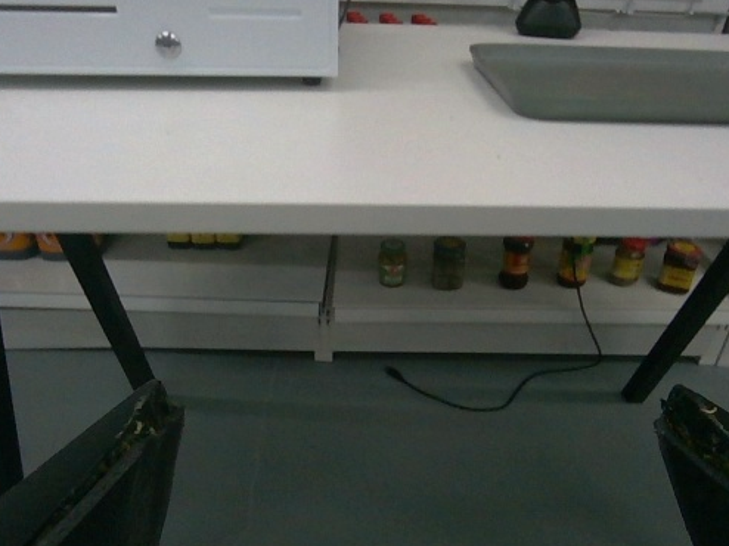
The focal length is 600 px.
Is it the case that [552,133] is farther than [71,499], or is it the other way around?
[552,133]

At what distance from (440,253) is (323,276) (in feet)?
0.887

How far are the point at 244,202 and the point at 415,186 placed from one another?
4.24 inches

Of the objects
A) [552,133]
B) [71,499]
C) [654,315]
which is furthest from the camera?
[654,315]

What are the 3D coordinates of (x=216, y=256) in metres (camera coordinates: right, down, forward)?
(-0.357, -0.042, 1.425)

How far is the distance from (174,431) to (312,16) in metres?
0.492

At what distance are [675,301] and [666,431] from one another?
1.372 m

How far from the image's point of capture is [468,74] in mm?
658

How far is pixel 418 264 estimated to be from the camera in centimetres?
143.1

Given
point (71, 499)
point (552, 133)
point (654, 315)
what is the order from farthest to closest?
point (654, 315) > point (552, 133) > point (71, 499)

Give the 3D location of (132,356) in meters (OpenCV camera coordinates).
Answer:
(-0.429, 0.153, 1.092)

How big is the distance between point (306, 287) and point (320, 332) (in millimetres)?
106

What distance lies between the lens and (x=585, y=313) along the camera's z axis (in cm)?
128.5

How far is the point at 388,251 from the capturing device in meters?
1.319

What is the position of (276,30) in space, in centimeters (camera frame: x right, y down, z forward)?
(-7.8, -21.5, 52.3)

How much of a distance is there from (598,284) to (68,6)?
120.5 cm

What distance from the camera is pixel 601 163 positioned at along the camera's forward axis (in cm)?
42.5

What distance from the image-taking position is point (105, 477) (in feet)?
0.253

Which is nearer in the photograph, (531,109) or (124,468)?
(124,468)

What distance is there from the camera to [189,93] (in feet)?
1.764

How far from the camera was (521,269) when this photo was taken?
4.335ft

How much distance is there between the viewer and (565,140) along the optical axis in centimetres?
46.4

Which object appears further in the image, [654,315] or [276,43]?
[654,315]
